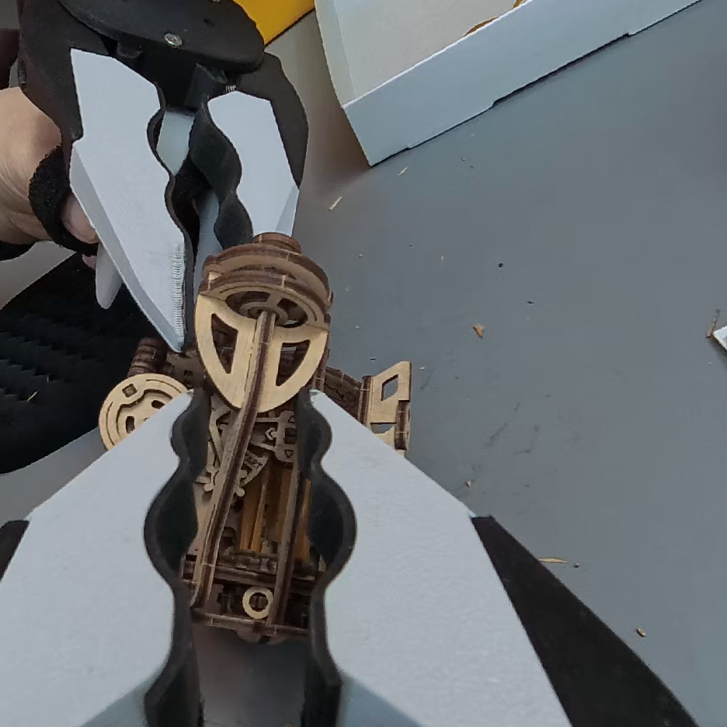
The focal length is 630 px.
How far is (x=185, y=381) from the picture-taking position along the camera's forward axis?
0.536 feet

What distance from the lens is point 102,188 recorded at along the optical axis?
0.163 metres

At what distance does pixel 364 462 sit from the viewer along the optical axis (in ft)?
0.350

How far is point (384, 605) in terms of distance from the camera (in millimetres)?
78

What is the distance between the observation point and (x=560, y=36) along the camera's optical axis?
0.936 feet

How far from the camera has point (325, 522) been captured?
0.101 meters

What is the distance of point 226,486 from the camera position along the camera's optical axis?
0.454 feet

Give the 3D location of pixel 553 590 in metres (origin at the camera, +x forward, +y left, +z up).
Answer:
(0.084, -0.024, -0.031)

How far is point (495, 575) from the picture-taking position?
85mm

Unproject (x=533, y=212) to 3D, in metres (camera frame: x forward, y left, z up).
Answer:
(0.257, -0.059, 0.052)

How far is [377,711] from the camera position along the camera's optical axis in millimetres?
64
